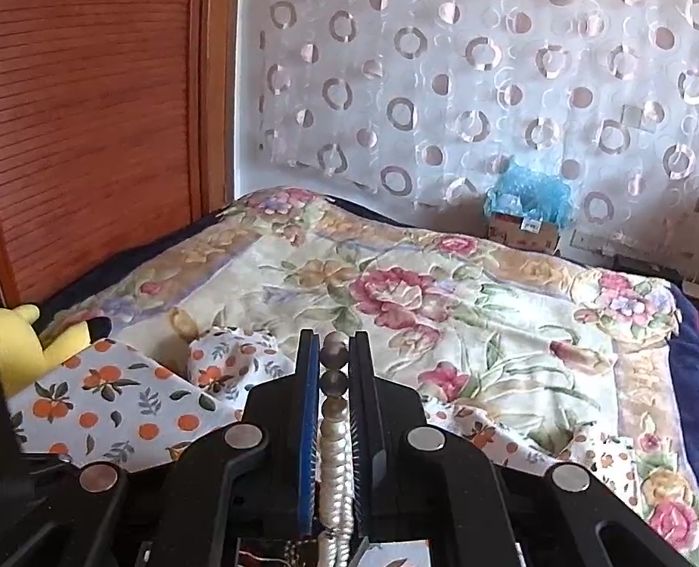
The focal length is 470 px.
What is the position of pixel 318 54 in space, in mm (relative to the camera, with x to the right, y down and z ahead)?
(-142, -1062, 1980)

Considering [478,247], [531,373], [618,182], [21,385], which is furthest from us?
[618,182]

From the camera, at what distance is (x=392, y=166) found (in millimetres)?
2115

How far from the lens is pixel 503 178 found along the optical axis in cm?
195.3

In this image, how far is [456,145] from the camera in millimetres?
1964

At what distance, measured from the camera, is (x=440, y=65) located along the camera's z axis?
1.813 metres

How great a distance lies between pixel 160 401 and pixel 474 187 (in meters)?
1.846

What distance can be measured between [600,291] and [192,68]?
1344mm

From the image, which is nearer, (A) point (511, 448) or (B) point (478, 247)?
(A) point (511, 448)

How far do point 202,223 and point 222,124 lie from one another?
39.44 inches

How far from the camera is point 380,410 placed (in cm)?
9.2

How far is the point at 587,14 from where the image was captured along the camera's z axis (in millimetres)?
1478

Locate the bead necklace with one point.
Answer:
[337, 448]

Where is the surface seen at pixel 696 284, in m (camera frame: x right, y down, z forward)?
(1.614, 0.056, 1.736)

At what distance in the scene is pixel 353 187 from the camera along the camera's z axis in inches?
88.12

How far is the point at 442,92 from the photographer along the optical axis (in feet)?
6.139

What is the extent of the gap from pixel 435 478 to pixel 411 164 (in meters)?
2.100

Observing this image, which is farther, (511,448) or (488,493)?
(511,448)
